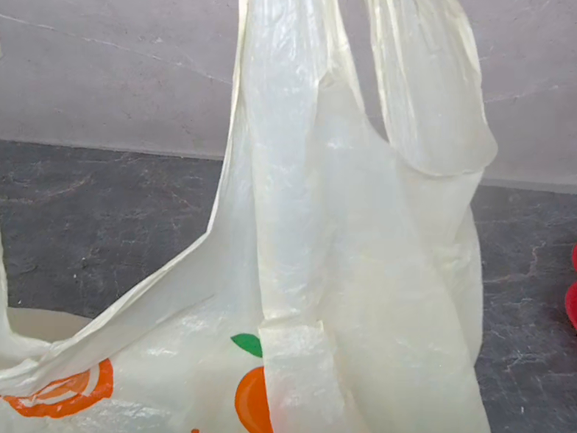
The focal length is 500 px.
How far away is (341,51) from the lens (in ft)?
0.560

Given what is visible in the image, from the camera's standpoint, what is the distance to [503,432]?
0.418m

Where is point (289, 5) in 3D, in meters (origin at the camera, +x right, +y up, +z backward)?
(0.000, 0.065, -0.165)

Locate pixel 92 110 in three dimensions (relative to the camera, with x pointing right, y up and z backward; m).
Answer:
(-0.278, 0.139, -0.692)

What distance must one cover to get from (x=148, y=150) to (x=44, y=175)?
13.9 cm

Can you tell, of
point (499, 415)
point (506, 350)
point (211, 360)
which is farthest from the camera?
point (506, 350)

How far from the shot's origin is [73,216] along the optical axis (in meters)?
0.595

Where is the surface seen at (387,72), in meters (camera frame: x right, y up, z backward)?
(0.036, 0.049, -0.185)

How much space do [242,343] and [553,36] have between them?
1.758 ft

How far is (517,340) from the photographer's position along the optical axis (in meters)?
0.483

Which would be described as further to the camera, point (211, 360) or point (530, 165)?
point (530, 165)

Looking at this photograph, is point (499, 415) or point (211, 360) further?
point (499, 415)

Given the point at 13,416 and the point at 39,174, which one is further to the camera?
the point at 39,174

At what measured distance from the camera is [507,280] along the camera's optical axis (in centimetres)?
53.5

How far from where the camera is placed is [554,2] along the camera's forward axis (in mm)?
547

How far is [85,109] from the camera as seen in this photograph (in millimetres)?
691

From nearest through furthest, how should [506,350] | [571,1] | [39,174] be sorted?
1. [506,350]
2. [571,1]
3. [39,174]

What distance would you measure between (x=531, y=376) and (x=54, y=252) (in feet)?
1.655

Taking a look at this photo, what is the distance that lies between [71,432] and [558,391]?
40.9 centimetres

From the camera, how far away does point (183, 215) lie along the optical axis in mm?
600

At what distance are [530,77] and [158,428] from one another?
22.26 inches

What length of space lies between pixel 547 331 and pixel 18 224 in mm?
593

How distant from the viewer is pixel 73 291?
51.4 cm
